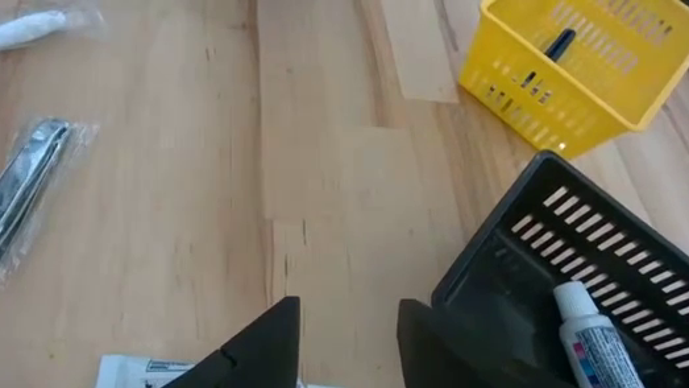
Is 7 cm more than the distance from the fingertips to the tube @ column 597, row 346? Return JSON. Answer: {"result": false}
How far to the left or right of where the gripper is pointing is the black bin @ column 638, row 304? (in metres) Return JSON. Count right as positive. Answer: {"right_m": 0.156}
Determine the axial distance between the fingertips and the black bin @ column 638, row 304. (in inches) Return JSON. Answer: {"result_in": 3.9}
